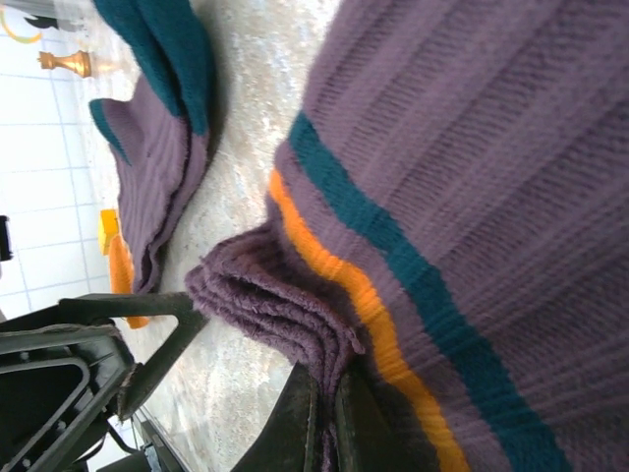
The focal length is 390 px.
pixel x=234, y=248 depth: 9.6 cm
pixel x=76, y=415 depth: 12.6 cm
pixel x=204, y=90 depth: 13.6 cm
